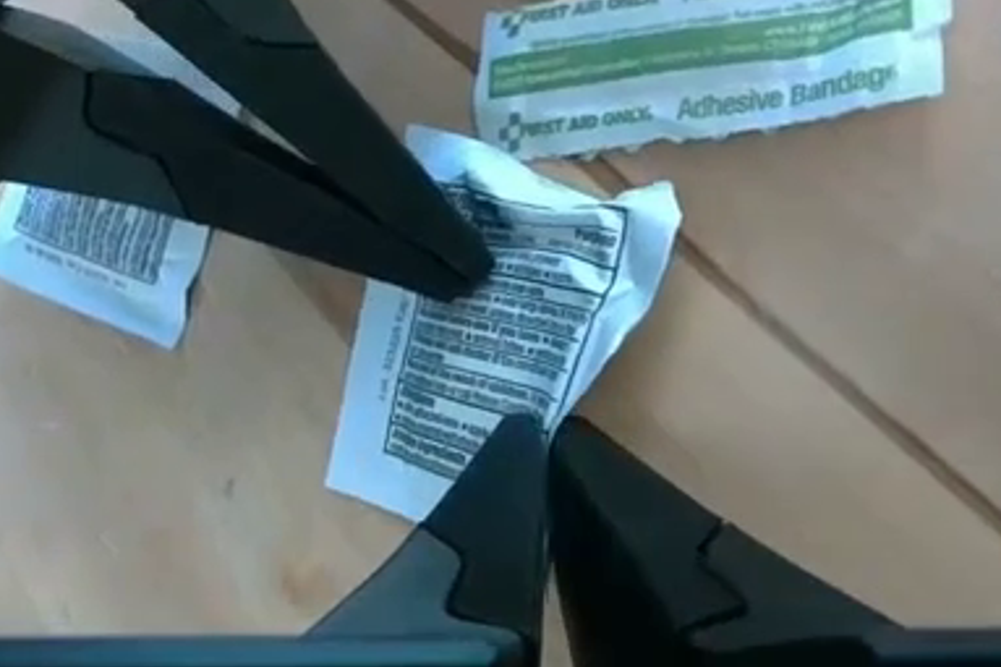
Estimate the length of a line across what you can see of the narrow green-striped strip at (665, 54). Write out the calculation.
Physical size ~ 5.4 cm
Edge pixels: (490, 84), (910, 13)
Size in pixels = sqrt((910 - 490)**2 + (84 - 13)**2) = 426 px
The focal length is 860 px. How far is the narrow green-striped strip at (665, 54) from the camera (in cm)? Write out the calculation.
Depth = focal length * physical size / size in pixels = 860 * 5.4 / 426 = 10.9 cm
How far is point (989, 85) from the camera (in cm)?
9.2
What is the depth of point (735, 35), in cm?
10.6
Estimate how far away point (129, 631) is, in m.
0.150
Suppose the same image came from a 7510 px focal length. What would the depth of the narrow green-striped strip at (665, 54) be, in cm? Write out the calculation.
Depth = focal length * physical size / size in pixels = 7510 * 5.4 / 426 = 95.2 cm
